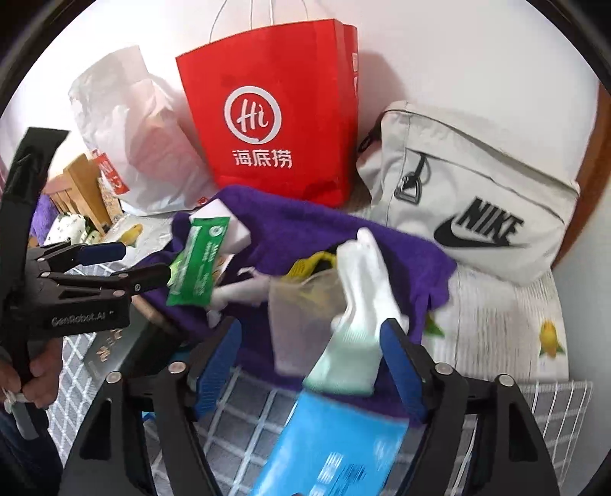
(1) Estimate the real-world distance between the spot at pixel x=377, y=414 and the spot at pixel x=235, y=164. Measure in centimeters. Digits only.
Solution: 36.4
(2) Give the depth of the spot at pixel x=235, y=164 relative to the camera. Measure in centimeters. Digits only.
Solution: 33.1
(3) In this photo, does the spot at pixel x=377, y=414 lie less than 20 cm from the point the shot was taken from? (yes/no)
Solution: Yes
